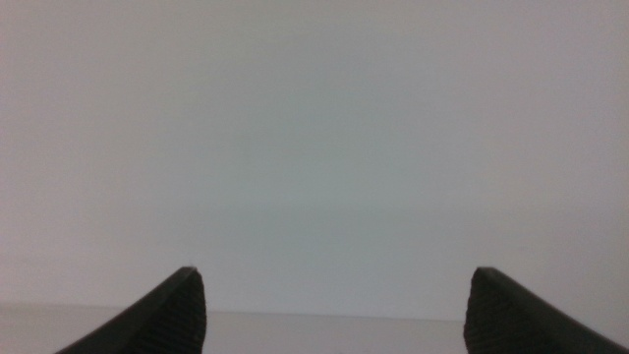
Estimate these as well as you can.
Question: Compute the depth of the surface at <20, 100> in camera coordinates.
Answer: about 0.646 m

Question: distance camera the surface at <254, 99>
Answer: about 0.604 m

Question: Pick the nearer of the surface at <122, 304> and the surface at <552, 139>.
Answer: the surface at <552, 139>

